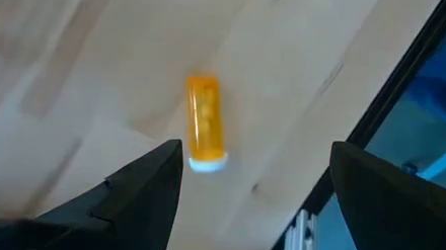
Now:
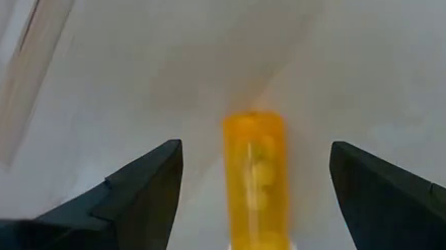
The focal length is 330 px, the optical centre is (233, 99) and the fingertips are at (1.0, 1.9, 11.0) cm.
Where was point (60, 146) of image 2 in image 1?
[82, 103]
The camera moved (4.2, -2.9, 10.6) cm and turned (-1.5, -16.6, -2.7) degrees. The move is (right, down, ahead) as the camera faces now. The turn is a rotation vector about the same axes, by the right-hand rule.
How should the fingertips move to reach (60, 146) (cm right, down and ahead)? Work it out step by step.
In image 1: (82, 103)
Lens distortion: small
With the camera's turn undone = (82, 103) rotated by (1.5, 16.6, 2.7) degrees = (187, 90)
Shift in x = 187 - 60 = 127 px
Pixels from centre = 187 - 233 = -46 px
Depth = (focal length · move right - pixels from centre · move ahead) / shift = (330 · 4.2 - (-46) · 10.6) / 127 = (1386 - (-487.6)) / 127 = 1873.6 / 127 = 14.8 cm
Right of the camera = (x - centre x) · depth / focal length = (60 - 233) · 14.8 / 330 = -7.8 cm
Down from the camera = (y - centre y) · depth / focal length = (146 - 99) · 14.8 / 330 = 2.1 cm
From the fingertips = (right, down, depth) - fingertips = (-7.8, 2.1, 14.8) - (1.0, 1.9, 11.0) = (-8.8, 0.2, 3.8) cm
Would the fingertips close on that exact spot? no
